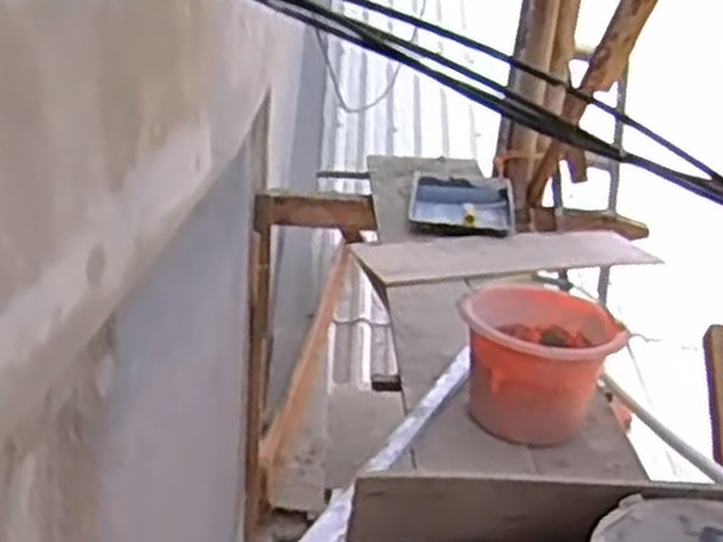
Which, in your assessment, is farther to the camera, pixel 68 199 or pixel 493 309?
pixel 493 309

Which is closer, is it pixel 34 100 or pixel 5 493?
pixel 34 100

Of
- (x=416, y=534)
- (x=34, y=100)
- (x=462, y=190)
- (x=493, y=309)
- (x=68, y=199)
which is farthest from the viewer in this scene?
(x=462, y=190)

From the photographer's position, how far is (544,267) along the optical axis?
2640 millimetres

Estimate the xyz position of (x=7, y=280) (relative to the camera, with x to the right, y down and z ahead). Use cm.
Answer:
(-31.6, 0.8, 91.8)

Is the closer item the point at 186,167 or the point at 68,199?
the point at 68,199

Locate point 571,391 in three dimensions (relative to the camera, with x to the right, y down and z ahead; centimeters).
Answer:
(34.7, 20.0, 164.3)

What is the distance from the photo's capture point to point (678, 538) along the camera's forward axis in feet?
3.715

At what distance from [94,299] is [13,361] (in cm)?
22.1

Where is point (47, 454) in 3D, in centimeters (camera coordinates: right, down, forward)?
(-37.3, 21.8, 122.7)

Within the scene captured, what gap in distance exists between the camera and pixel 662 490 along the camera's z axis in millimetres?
1134

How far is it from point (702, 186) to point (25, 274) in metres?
1.026

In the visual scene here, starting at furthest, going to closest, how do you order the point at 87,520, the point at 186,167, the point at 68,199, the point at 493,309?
the point at 493,309 > the point at 186,167 > the point at 87,520 > the point at 68,199

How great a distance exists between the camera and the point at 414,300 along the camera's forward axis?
2.271m

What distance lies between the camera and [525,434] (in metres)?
1.671

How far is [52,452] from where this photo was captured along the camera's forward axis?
124.8 centimetres

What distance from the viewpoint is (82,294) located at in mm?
1138

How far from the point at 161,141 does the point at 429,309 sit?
3.154 ft

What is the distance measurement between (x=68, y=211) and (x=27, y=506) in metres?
0.361

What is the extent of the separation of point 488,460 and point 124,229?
726 mm

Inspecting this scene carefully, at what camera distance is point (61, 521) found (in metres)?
1.305

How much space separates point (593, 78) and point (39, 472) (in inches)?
70.43

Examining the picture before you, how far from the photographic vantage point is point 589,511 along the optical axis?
1.150 metres
